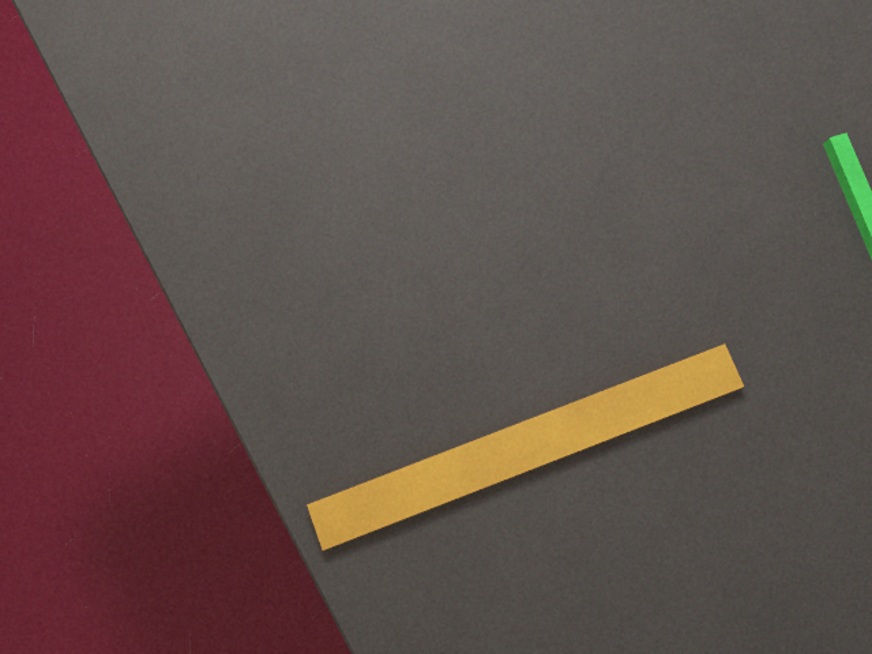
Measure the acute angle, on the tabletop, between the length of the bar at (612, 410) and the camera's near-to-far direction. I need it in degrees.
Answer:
approx. 73°
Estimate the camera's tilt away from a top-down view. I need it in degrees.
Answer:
approx. 11°
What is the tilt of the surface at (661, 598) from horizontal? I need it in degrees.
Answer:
approx. 0°
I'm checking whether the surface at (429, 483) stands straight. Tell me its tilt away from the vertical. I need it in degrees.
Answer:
approx. 90°
